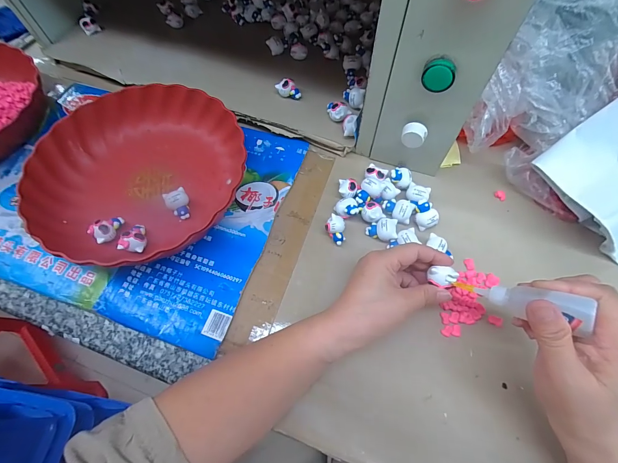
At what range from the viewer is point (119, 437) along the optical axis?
0.227 metres

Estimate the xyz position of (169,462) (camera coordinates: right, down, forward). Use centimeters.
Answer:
(-10.3, 16.9, 22.7)

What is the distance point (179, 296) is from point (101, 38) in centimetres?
47.7

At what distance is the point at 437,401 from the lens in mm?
286

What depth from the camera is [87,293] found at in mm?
332

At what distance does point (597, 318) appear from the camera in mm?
218

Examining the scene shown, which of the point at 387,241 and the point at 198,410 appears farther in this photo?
the point at 387,241

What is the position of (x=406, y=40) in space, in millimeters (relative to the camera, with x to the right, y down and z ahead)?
(86, -169, 273)

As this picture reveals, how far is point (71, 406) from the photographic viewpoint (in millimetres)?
386

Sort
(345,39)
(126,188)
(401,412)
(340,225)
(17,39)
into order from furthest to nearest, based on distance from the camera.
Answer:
(17,39) > (345,39) > (126,188) > (340,225) > (401,412)

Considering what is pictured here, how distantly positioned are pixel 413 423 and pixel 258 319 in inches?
6.68

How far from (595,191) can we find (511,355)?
18.5 centimetres

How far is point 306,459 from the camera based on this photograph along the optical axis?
0.404 meters

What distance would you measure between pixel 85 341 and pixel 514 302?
1.325 feet

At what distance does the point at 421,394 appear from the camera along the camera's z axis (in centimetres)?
28.8

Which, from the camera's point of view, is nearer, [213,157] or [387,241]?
[387,241]

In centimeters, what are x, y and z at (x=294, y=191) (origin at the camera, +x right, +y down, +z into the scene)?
(-1.9, -5.1, 39.0)

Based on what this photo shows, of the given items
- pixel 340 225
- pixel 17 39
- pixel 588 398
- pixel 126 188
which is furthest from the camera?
pixel 17 39

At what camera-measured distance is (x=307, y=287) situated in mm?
336

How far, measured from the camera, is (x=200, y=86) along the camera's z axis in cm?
45.8

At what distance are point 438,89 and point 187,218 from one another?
29.6cm

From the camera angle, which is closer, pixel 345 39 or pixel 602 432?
pixel 602 432

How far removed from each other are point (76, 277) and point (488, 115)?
1.635 ft
